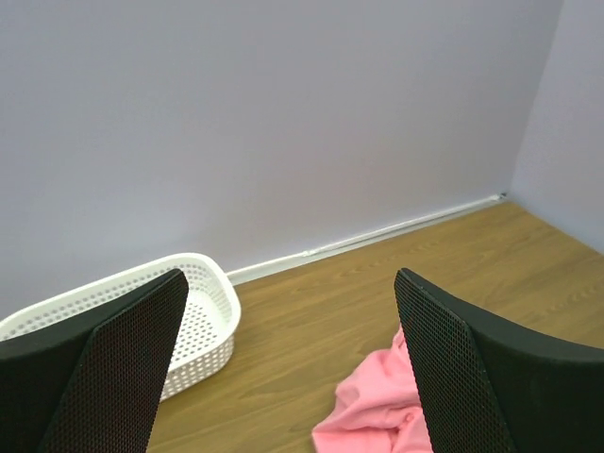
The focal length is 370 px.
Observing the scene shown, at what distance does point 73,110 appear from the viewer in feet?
1.664

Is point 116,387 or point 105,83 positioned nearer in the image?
point 116,387

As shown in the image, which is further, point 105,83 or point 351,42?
point 351,42

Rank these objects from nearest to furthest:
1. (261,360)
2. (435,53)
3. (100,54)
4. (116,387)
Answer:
1. (116,387)
2. (100,54)
3. (261,360)
4. (435,53)

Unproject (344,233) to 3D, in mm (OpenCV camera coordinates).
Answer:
(89, 4, 822)

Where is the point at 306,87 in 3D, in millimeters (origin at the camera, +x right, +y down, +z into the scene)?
(2, -240, 611)

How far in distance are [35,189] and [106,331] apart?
58.1 centimetres

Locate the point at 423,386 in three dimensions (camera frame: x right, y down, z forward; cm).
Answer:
(3.7, 4.9, 11.6)

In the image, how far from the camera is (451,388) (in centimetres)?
9.3

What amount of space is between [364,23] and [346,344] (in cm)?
51.6

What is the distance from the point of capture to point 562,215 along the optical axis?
0.825 meters

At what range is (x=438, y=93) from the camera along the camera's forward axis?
28.06 inches

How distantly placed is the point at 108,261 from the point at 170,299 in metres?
0.599

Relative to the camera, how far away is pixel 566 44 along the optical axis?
2.366 ft

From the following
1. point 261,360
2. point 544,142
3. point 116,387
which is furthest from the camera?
point 544,142

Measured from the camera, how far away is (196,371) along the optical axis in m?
0.514

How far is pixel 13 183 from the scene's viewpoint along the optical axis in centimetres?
52.9

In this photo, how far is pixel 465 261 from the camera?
0.734 meters

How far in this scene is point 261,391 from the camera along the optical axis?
1.742 feet

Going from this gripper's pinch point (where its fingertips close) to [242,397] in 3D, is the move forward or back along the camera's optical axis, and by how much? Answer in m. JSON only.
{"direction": "forward", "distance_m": 0.375}

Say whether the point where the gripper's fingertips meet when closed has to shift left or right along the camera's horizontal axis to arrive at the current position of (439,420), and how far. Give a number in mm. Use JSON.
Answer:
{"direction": "right", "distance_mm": 43}

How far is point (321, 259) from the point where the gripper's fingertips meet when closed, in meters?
0.621

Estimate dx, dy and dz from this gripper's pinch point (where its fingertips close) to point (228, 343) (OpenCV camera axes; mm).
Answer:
(-106, 147, 391)

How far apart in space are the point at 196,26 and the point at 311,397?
54.2 centimetres

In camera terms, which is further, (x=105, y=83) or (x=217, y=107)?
(x=217, y=107)

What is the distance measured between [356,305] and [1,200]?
57.7 cm

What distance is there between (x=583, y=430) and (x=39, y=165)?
651 millimetres
